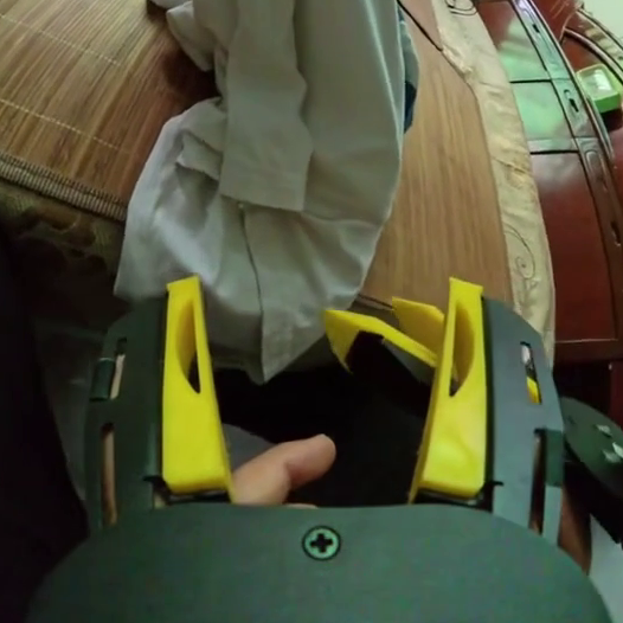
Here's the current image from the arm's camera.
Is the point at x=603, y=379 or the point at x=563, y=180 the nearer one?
point at x=603, y=379
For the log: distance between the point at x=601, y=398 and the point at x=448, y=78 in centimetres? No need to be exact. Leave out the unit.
148
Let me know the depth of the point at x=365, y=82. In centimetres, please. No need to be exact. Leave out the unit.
30
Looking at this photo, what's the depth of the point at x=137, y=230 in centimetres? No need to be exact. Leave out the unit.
30
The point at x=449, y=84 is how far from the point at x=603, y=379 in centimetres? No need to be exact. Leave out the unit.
138
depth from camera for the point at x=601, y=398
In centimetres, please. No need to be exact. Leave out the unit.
107
